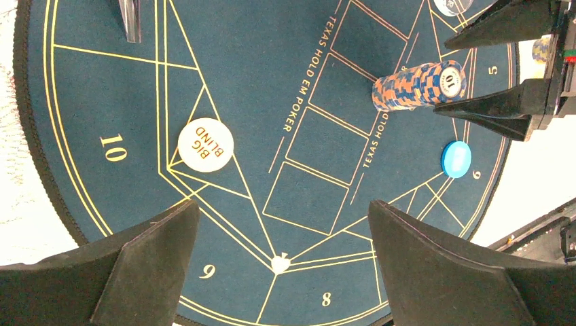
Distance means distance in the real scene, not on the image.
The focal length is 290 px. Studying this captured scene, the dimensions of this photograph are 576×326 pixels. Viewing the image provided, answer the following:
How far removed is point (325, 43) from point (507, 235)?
43.2cm

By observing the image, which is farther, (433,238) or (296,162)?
(296,162)

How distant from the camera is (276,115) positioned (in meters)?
0.299

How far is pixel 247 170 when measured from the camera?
29.5cm

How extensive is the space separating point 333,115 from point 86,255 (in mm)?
279

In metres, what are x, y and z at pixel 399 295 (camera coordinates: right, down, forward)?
(0.042, 0.049, 0.109)

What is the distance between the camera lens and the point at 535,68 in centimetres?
44.4

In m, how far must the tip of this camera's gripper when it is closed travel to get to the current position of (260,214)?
0.162

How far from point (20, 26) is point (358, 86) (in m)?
0.302

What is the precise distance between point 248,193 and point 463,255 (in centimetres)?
23.9

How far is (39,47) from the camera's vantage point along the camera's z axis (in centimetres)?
22.3

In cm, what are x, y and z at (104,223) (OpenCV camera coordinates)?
(-16.2, 5.0, 25.3)

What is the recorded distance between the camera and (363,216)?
354 mm

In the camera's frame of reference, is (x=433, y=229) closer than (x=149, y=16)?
Yes

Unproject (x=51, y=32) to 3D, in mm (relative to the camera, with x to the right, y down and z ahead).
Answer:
(-185, -104, 225)

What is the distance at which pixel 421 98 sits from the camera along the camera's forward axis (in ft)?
0.917

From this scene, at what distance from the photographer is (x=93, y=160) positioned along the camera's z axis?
0.245 metres

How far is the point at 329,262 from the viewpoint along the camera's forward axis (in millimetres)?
344

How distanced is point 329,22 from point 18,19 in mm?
265

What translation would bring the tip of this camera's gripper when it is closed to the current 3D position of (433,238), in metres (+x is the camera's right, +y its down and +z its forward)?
(0.048, 0.004, -0.057)

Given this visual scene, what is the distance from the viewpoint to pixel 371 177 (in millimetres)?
352

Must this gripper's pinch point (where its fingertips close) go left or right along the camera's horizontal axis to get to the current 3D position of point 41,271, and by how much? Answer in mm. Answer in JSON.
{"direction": "left", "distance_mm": 44}

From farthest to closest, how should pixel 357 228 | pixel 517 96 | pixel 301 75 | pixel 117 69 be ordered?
1. pixel 357 228
2. pixel 301 75
3. pixel 117 69
4. pixel 517 96

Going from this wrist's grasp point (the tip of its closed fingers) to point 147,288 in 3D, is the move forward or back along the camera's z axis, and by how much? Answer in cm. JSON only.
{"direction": "back", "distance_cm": 5.5}

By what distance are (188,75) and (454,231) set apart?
402 millimetres

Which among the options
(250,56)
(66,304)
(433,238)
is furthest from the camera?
(250,56)

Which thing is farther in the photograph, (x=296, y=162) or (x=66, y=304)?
(x=296, y=162)
